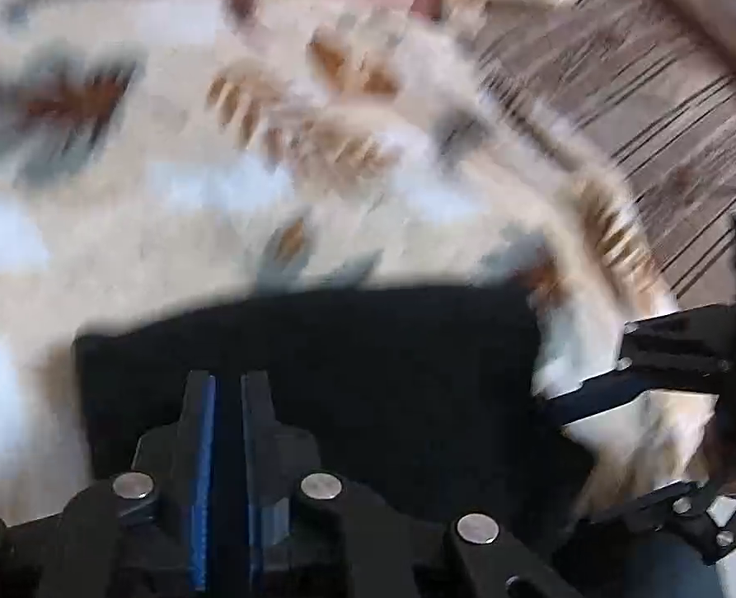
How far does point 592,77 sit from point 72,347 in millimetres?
757

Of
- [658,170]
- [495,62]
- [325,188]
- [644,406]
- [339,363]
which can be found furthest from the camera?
[495,62]

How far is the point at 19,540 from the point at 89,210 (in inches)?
7.12

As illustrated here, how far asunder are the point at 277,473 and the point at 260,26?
46.7 cm

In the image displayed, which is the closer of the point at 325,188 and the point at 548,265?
the point at 325,188

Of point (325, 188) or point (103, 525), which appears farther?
point (325, 188)

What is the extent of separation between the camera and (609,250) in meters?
0.484

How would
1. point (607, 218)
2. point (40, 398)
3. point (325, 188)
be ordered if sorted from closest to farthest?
point (40, 398) < point (325, 188) < point (607, 218)

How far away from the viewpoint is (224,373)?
165mm

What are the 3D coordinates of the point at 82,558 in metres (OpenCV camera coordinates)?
(-0.037, 0.038, 0.056)

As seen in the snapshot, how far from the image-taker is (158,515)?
7.2cm

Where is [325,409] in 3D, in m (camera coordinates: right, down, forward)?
(-0.015, 0.040, 0.184)

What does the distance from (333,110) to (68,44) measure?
0.214m

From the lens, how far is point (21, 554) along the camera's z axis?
0.057 m

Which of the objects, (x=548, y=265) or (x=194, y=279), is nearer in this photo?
(x=194, y=279)

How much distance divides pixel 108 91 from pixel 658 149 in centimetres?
66.6

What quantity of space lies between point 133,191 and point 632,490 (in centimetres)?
39.2

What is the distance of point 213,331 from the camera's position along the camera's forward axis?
0.173m

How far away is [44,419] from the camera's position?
145 millimetres

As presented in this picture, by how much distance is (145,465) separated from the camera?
0.082 metres

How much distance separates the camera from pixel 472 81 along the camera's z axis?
0.658 meters

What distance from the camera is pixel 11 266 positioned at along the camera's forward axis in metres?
0.167

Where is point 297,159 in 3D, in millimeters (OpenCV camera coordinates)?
(-45, -92, 324)
